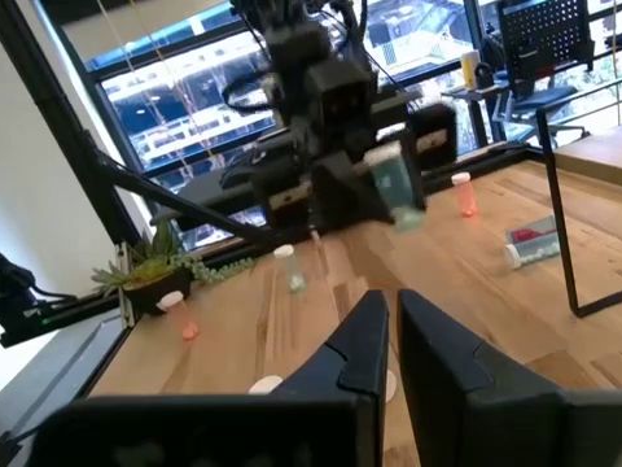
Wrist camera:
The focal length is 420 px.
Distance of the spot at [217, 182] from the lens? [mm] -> 1302 mm
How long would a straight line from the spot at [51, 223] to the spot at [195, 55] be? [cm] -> 145.2 cm
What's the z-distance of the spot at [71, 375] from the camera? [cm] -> 60.3 cm
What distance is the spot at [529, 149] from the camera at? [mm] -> 739 mm
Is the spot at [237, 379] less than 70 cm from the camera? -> yes
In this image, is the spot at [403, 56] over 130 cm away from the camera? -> yes
